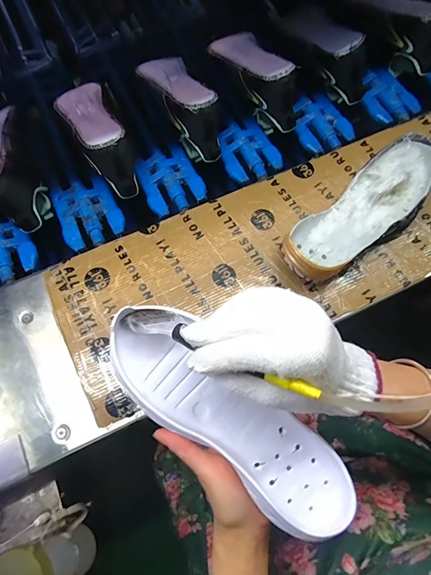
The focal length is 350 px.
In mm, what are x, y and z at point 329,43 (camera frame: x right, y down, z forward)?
(176, -379, 543)

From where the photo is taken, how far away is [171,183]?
0.555 metres

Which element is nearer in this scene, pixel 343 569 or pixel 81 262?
pixel 343 569

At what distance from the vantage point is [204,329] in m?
0.258

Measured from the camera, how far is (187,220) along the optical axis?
19.67 inches

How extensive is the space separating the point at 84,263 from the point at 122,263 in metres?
0.052

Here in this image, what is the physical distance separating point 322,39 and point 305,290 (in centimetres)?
40.2

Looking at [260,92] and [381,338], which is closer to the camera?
[260,92]

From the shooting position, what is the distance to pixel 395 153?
481mm

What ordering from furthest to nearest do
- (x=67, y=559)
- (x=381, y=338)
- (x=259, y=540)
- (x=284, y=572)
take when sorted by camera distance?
(x=381, y=338)
(x=67, y=559)
(x=284, y=572)
(x=259, y=540)

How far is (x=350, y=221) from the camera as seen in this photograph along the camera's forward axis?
464mm

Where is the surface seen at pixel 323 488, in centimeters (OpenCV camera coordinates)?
(9.6, 17.9, 31.3)

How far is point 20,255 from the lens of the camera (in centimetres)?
52.1

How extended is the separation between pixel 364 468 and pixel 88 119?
59.6 cm

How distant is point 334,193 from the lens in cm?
51.4

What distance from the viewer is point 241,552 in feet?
0.983

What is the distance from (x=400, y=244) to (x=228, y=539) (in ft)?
1.360

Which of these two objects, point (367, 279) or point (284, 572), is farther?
point (367, 279)

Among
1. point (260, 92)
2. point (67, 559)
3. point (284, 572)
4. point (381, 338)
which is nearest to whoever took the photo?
point (284, 572)

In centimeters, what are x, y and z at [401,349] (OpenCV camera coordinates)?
(66.6, 22.1, 125.5)

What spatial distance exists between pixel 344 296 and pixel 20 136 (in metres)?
0.531

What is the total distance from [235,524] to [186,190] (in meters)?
0.449
